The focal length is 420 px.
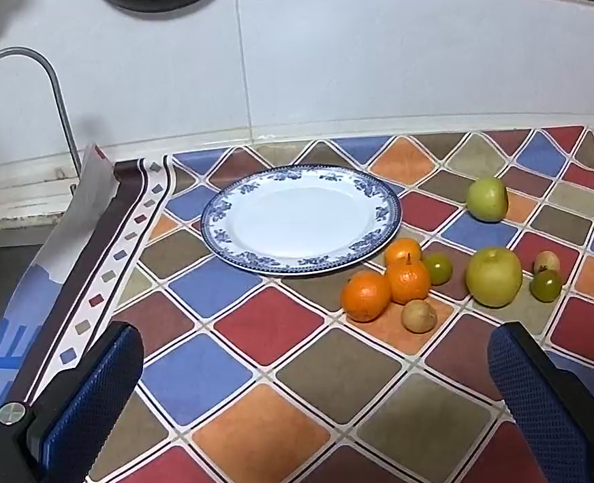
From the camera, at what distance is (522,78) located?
519mm

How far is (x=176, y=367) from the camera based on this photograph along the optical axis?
1.008 feet

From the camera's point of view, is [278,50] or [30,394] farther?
[278,50]

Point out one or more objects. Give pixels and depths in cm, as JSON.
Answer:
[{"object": "empty plate", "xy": [301, 216], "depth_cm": 46.4}]

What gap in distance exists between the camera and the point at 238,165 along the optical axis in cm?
54.9

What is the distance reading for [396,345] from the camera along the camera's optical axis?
31.1cm

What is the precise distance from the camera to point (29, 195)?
0.574m

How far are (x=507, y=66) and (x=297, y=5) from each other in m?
0.312

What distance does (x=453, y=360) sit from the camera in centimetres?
29.0

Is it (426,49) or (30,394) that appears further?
(426,49)

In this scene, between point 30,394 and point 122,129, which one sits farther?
point 122,129

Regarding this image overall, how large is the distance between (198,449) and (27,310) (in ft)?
0.874

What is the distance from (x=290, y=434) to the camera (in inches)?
10.03

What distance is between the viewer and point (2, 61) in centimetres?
46.6

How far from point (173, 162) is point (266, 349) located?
0.327 metres

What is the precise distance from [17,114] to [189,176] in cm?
30.1

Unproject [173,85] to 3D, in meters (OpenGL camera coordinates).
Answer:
(-0.167, 0.205, -0.515)

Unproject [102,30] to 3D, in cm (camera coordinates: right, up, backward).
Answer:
(-26.3, 27.3, -46.1)
